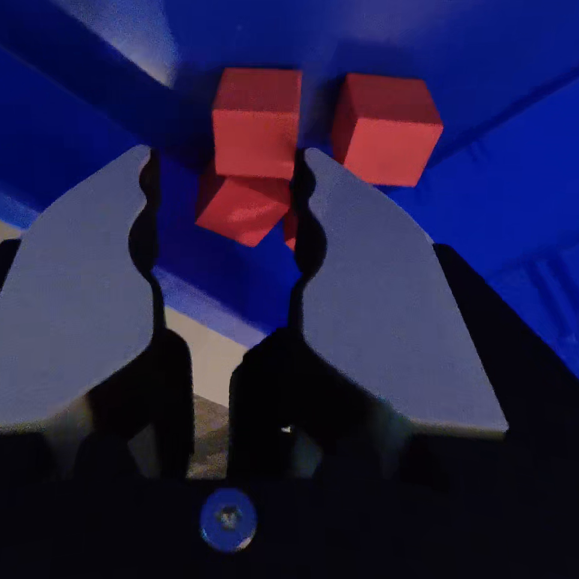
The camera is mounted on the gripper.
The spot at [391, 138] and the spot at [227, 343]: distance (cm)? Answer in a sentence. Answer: Measured point to point, the spot at [391, 138] and the spot at [227, 343] are 17.8 cm apart.
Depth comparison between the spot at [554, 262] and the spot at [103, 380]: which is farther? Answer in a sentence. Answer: Seen from the camera, of the spot at [554, 262] and the spot at [103, 380] the further one is the spot at [554, 262].
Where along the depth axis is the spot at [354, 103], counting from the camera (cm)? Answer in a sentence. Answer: The distance between the camera and the spot at [354, 103] comes out to 14.0 cm.
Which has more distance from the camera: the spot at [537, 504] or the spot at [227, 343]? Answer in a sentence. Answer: Between the spot at [227, 343] and the spot at [537, 504], the one lying at greater depth is the spot at [227, 343].
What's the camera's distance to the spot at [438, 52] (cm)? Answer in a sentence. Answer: The depth of the spot at [438, 52] is 14.7 cm.
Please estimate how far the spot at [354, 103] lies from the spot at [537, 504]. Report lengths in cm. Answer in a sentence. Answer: A string stretched from the spot at [354, 103] to the spot at [537, 504] would measure 10.9 cm.
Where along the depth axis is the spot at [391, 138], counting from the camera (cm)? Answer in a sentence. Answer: The distance between the lens and the spot at [391, 138] is 14.3 cm.
